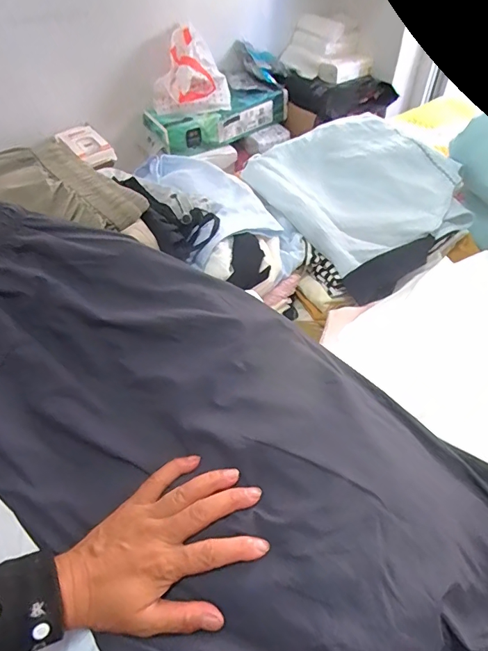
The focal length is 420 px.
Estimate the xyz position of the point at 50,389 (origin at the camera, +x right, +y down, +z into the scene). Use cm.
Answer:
(-17.3, 5.8, 37.7)

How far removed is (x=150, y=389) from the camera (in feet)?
1.237

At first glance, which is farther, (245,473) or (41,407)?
(41,407)

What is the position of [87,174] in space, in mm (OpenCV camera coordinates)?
(-185, -178, 498)

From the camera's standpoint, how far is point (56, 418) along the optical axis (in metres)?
0.371

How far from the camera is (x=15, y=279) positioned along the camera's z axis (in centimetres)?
40.8

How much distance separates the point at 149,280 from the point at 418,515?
30.3cm

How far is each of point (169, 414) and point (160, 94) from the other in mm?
1279

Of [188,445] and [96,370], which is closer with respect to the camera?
[188,445]

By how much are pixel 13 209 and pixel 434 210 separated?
1.714ft

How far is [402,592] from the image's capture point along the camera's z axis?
28.0 cm

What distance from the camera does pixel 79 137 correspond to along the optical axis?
1192 millimetres

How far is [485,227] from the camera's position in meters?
0.608

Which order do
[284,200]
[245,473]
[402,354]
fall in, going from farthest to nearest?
[284,200], [402,354], [245,473]

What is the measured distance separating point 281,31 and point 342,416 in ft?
5.689

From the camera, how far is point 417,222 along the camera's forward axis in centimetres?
58.0

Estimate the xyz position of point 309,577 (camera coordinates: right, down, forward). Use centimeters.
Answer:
(4.5, 17.2, 28.7)

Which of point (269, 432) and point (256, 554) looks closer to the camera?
point (256, 554)

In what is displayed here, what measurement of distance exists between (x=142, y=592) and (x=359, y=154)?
608mm

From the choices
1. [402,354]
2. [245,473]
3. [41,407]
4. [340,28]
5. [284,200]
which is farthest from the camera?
[340,28]

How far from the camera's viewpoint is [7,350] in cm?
38.2

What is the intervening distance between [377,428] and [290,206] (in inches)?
14.80

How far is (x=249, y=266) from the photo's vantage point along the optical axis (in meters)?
0.515
